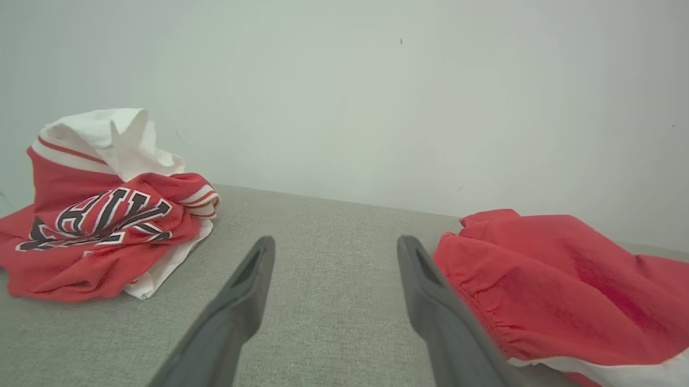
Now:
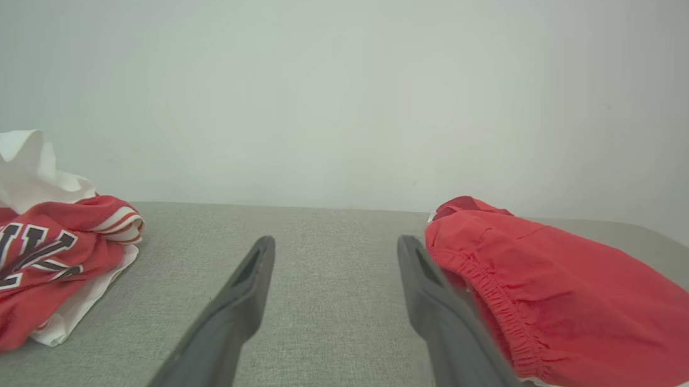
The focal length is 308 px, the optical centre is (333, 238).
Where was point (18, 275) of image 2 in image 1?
[121, 234]
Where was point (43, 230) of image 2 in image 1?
[146, 196]
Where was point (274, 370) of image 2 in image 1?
[335, 346]
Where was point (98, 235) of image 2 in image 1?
[184, 207]
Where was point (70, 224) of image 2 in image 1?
[166, 194]
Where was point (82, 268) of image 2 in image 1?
[171, 234]
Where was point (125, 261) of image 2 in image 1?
[202, 234]
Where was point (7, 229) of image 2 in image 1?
[116, 192]
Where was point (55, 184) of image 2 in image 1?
[153, 159]
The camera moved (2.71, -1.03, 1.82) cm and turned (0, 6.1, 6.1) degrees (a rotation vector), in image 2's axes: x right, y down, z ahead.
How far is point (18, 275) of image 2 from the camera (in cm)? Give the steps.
In image 1: (121, 234)
Lens distortion: too large to triangulate
Estimated depth ≈ 20.6 cm
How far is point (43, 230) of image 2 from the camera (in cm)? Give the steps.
In image 1: (146, 196)
Lens distortion: too large to triangulate
Estimated depth ≈ 21.3 cm
